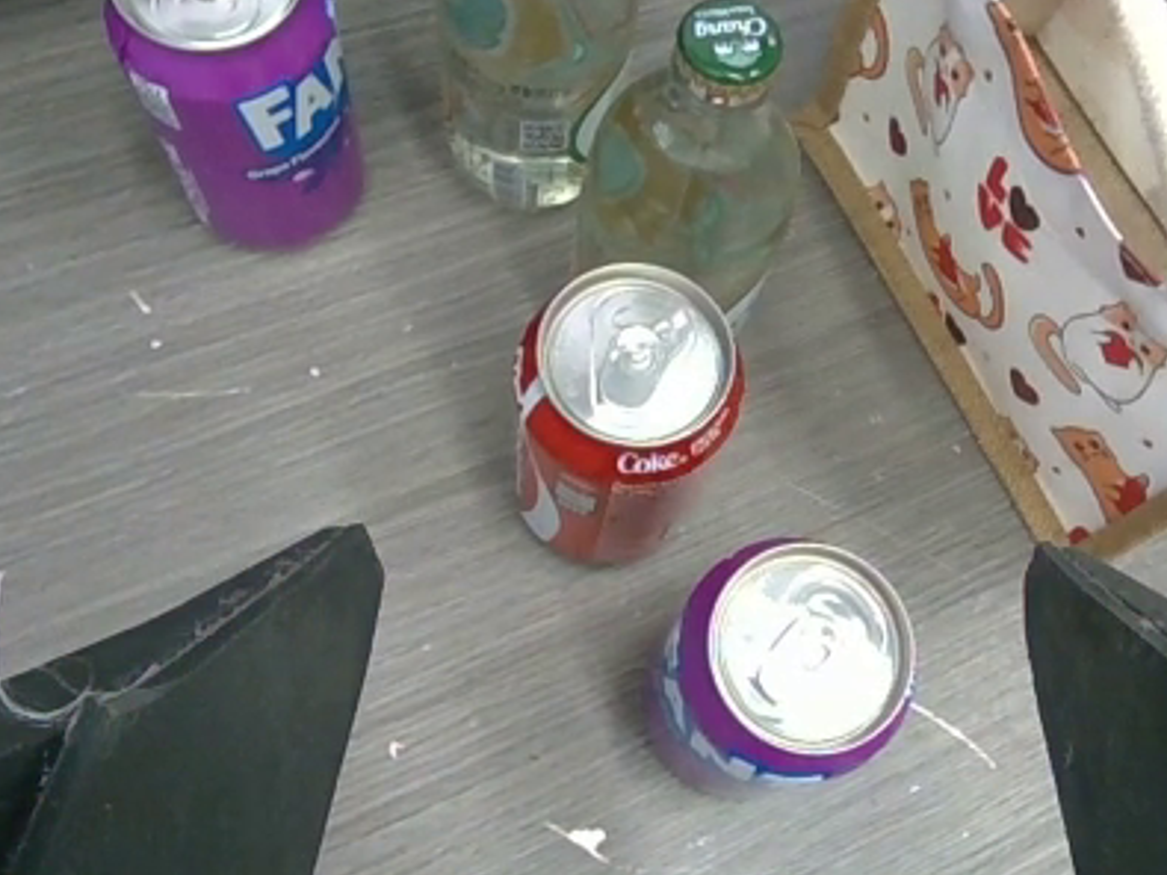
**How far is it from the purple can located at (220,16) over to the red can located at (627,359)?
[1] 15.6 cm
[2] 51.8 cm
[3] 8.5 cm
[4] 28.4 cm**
1

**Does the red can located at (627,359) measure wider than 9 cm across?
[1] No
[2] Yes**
1

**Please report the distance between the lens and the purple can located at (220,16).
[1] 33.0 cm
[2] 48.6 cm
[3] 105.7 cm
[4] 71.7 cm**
1

